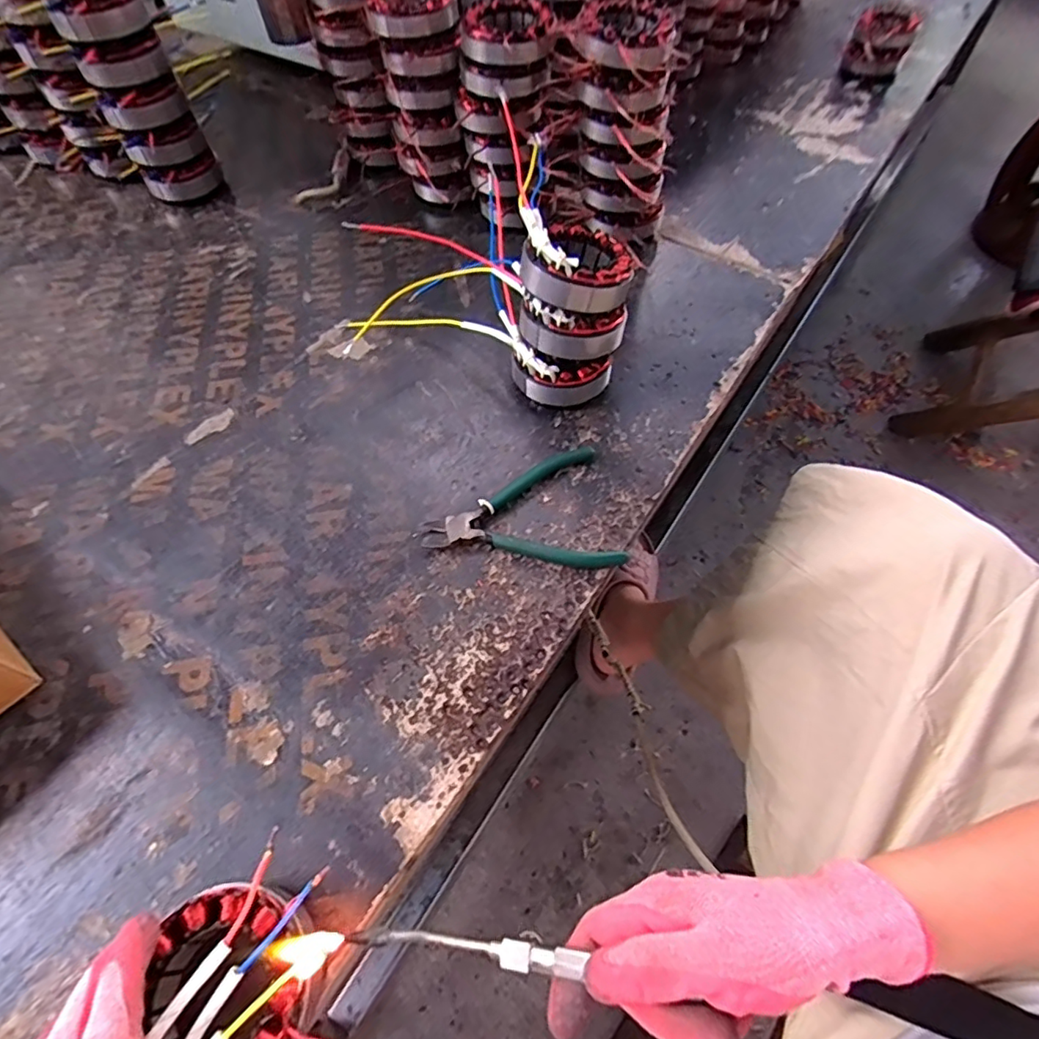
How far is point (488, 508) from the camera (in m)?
0.443
